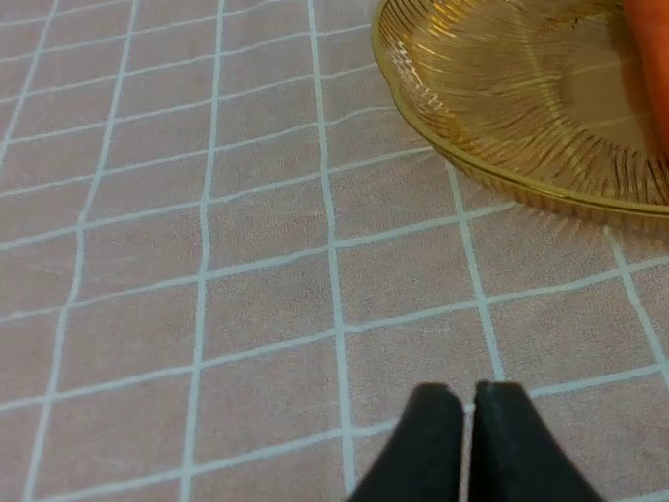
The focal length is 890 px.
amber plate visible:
yep
